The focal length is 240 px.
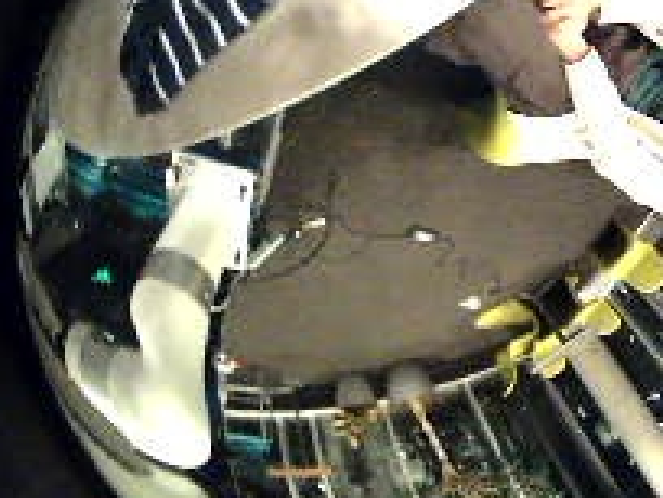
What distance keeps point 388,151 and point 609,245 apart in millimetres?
2373

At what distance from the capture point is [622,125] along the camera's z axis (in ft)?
0.622

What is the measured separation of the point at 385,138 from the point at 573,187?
137.6cm

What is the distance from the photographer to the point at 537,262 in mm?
1580

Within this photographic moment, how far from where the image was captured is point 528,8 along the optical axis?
18.1cm

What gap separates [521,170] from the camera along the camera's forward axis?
3.274 ft

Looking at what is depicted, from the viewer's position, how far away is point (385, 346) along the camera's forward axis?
7.562 ft

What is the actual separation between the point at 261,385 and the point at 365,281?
6.702 feet

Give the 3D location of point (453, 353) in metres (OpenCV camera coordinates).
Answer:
(1.365, 1.353, 2.700)

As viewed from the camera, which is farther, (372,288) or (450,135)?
(372,288)

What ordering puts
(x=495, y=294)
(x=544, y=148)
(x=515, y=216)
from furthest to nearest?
(x=495, y=294) > (x=515, y=216) > (x=544, y=148)

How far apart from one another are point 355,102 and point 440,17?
80.0 cm

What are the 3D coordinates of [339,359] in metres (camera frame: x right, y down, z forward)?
(0.013, 1.074, 2.440)

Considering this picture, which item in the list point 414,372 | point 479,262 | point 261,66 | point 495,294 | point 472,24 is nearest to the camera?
point 261,66

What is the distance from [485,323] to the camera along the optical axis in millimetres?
2090

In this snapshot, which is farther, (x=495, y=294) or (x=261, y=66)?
(x=495, y=294)

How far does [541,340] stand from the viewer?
1.996 m

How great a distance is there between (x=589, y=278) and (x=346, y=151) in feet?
11.042

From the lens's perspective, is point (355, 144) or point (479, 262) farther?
point (479, 262)

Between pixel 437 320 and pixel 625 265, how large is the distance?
6.356ft

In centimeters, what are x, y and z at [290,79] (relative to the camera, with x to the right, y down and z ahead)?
(-5.2, -15.1, 21.1)

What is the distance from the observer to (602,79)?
0.174 m

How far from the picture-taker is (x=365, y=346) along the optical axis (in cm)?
227.9
